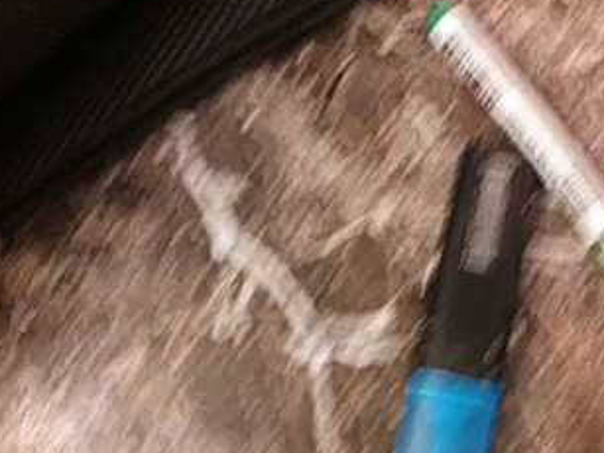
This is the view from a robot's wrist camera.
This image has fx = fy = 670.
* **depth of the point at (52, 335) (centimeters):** 22.0
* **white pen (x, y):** (553, 168)
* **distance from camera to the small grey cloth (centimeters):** Can't see any small grey cloth
